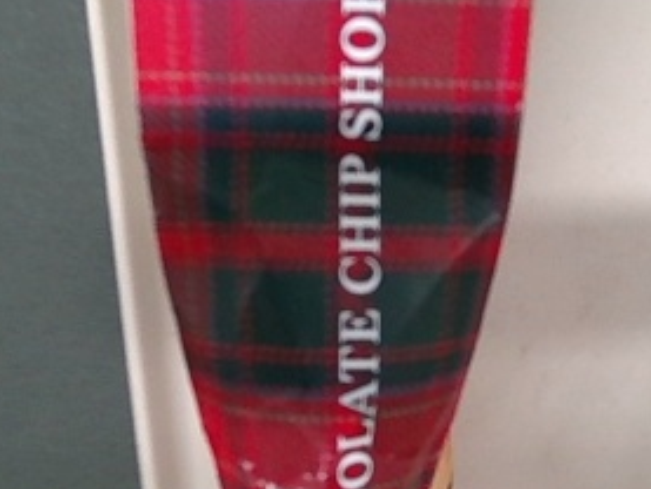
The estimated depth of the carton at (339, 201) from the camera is 0.084 m.
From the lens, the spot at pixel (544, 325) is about 0.185 m away.
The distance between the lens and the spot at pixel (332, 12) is 0.080 m.
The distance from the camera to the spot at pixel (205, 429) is 0.094 m.
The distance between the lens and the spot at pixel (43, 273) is 0.194 m.
